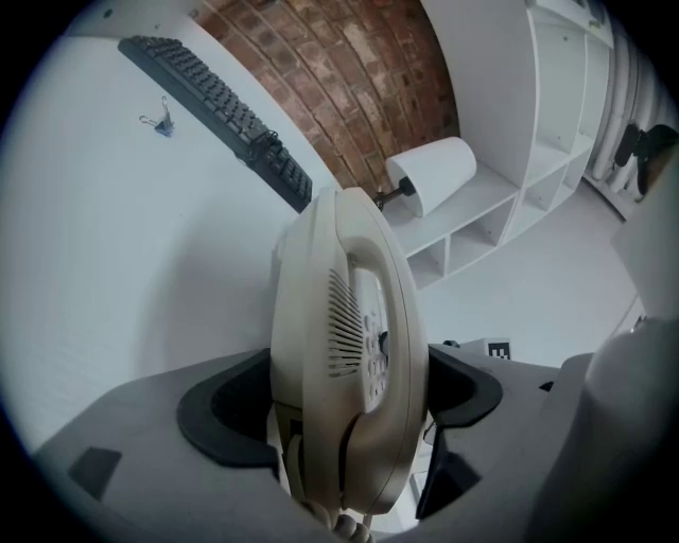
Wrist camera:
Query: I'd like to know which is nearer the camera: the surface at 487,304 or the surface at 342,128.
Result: The surface at 342,128.
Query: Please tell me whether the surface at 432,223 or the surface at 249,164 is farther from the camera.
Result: The surface at 432,223.
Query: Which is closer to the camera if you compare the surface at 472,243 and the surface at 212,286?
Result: The surface at 212,286.
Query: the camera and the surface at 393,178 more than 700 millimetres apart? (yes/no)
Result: No.
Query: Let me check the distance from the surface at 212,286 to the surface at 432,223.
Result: 426 millimetres.
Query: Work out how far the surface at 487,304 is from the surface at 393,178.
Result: 751 millimetres.
